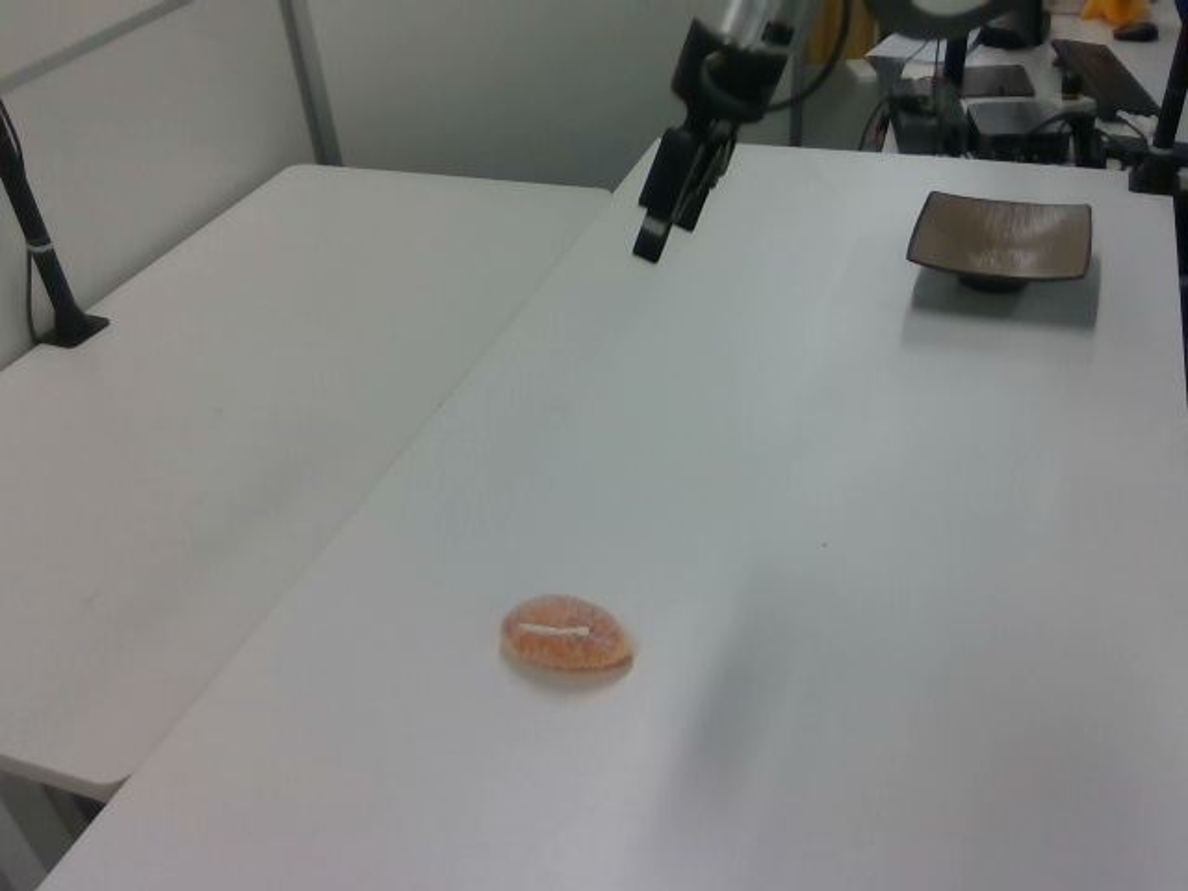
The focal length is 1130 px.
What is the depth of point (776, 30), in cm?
78.0
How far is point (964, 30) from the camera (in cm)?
70.1
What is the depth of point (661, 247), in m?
0.865
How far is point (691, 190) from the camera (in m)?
0.844
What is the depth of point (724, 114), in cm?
81.8
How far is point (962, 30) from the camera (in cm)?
70.1
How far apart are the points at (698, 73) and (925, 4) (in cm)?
18.0
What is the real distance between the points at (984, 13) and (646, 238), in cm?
28.1
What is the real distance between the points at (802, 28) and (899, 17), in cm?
10.6
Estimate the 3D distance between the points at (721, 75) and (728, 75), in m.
0.005
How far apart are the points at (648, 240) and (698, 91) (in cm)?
11.4
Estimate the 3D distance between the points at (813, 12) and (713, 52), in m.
0.074
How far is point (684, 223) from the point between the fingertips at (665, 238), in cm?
4.3
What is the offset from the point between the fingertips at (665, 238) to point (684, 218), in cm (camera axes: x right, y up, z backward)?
1.8, 2.3, -3.2
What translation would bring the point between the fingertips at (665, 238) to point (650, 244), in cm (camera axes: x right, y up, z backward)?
-1.5, -1.4, 5.1
